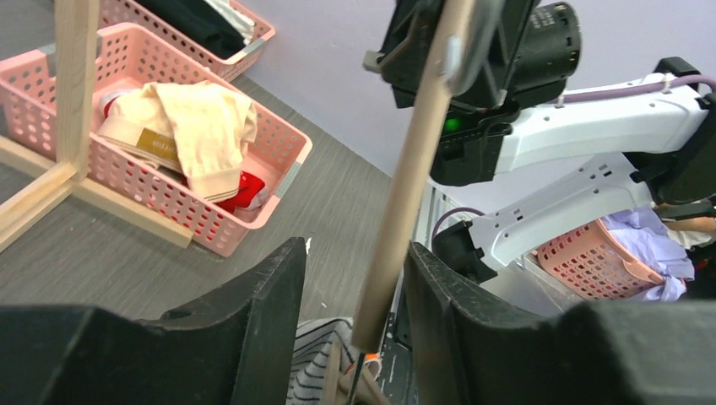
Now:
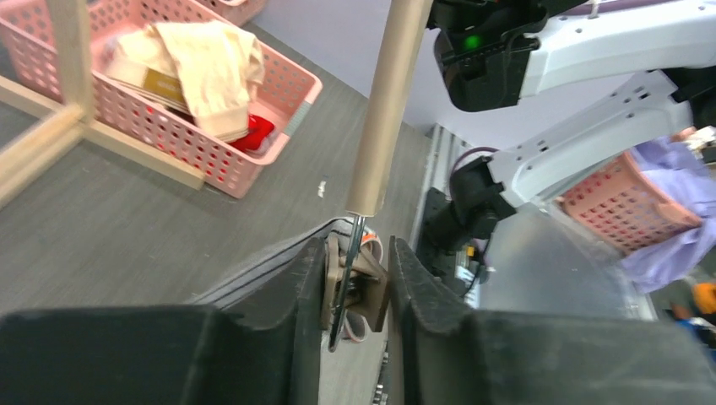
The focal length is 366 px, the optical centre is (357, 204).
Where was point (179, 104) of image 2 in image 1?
[173, 163]
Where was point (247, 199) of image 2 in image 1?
[234, 257]
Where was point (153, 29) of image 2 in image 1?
[151, 90]
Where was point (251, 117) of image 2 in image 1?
[242, 176]
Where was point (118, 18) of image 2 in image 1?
[114, 72]
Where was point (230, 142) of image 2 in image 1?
[221, 201]
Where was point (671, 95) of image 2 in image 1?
[630, 176]
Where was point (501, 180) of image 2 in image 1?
[480, 246]
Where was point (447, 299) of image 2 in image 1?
on the gripper
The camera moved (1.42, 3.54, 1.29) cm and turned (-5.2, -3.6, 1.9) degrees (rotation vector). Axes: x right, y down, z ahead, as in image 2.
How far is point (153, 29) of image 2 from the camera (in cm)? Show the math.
Same point in image 1: (151, 90)
Lens distortion: small
Without the rotation = (151, 90) rotated by (5.2, 3.6, -1.9) degrees = (170, 64)
Shift in y = 64 - 29 = 35 px
Pixels from centre = 64 - 204 = -140 px
Depth = (focal length · move down - pixels from centre · move ahead) / shift = (366 · 3.54 - (-140) · 1.29) / 35 = (1295.64 - (-180.6)) / 35 = 1476.24 / 35 = 42.2 cm
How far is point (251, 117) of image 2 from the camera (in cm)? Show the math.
Same point in image 1: (242, 176)
Lens distortion: small
Without the rotation = (242, 176) rotated by (5.2, 3.6, -1.9) degrees = (264, 146)
Shift in y = 146 - 117 = 29 px
Pixels from centre = 146 - 204 = -58 px
Depth = (focal length · move down - pixels from centre · move ahead) / shift = (366 · 3.54 - (-58) · 1.29) / 29 = (1295.64 - (-74.82)) / 29 = 1370.46 / 29 = 47.3 cm
